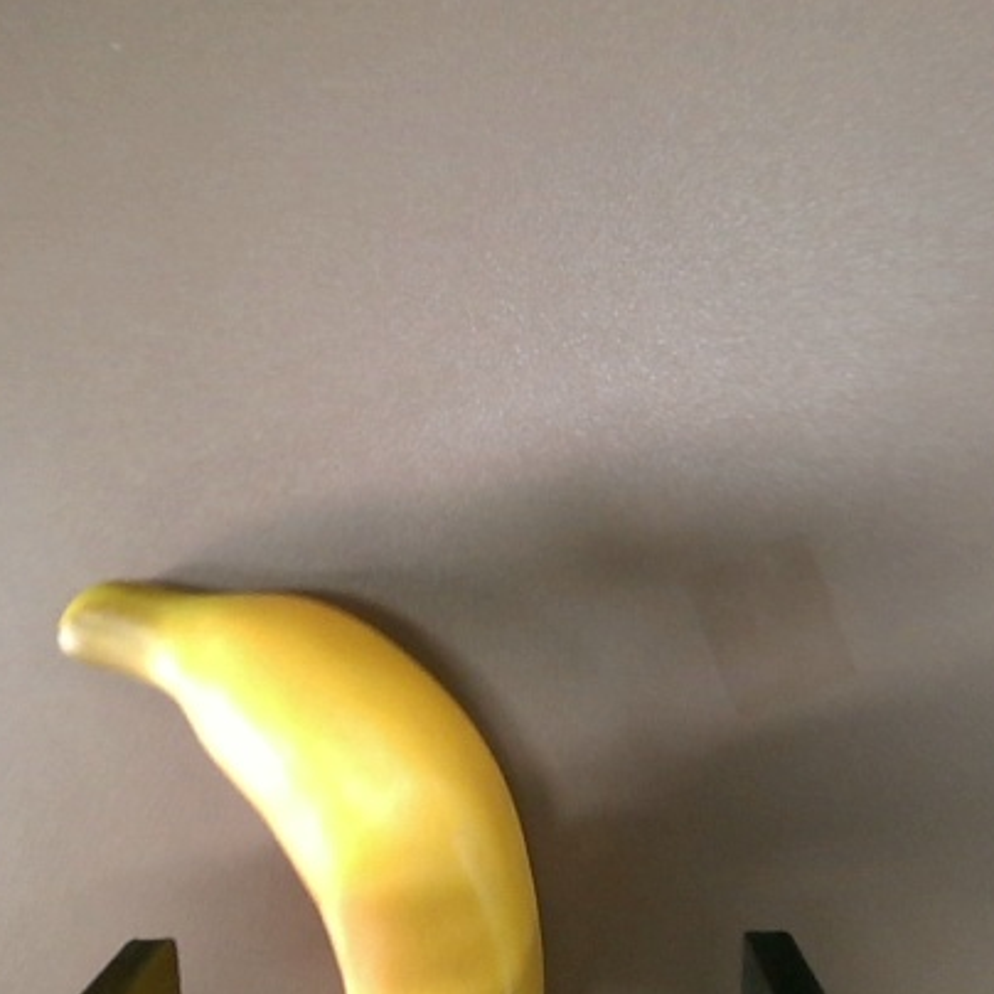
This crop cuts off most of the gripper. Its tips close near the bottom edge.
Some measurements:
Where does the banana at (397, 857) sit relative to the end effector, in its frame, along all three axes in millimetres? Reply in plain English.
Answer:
Looks like 12 mm left, 18 mm up and 1 mm back.
